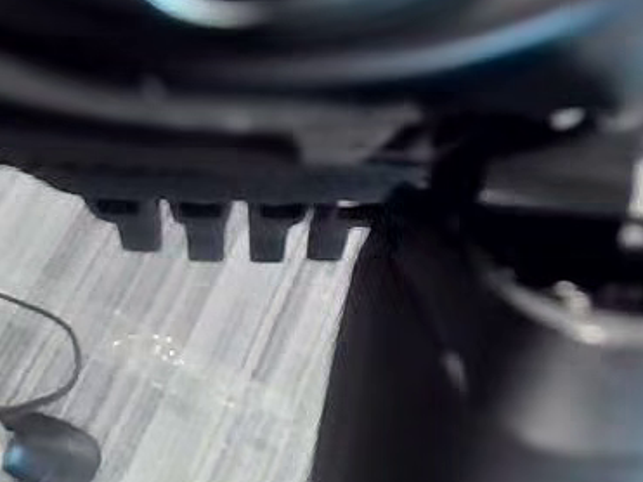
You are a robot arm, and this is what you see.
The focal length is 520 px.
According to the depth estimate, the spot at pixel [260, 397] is 25.4 inches from the camera.
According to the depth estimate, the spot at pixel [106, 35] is 1.6 inches from the camera.
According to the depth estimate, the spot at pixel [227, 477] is 24.2 inches from the camera.
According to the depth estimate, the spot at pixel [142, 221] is 4.3 inches from the camera.
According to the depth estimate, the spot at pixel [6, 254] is 21.6 inches from the camera.
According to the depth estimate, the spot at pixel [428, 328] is 1.8 inches from the camera.
